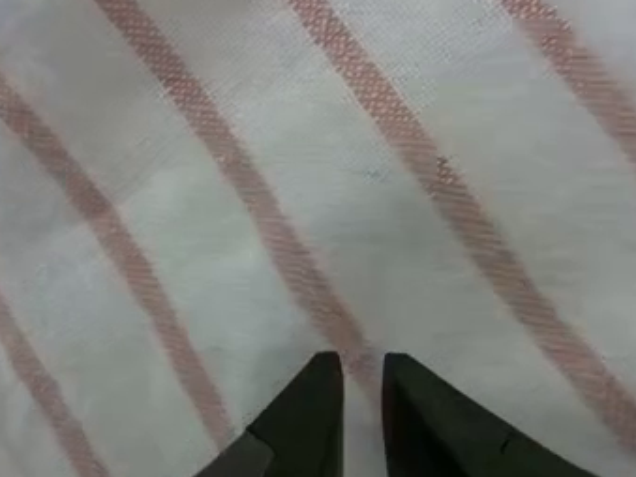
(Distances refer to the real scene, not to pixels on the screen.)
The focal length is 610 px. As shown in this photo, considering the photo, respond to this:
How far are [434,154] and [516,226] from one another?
0.021 m

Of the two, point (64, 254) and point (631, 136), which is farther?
point (64, 254)

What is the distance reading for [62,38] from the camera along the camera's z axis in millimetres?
138

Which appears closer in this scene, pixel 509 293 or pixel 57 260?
pixel 509 293

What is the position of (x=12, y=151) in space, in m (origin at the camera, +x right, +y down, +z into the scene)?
(-0.073, -0.021, 0.144)

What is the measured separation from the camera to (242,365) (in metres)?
0.126

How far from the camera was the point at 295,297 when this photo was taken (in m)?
0.124

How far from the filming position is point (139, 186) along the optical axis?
138 mm

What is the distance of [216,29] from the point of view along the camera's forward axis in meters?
0.132

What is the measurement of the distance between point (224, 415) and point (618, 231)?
0.282 feet

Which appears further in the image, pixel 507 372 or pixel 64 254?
pixel 64 254

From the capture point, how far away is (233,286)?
128 millimetres

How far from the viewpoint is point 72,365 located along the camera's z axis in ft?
0.460

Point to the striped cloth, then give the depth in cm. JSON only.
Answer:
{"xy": [357, 346], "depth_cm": 12.2}

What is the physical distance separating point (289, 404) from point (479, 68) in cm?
7.5

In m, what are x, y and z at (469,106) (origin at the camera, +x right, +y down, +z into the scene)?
(0.029, -0.025, 0.119)

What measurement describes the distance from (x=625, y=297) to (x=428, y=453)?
57mm

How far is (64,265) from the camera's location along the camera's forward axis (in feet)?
0.468
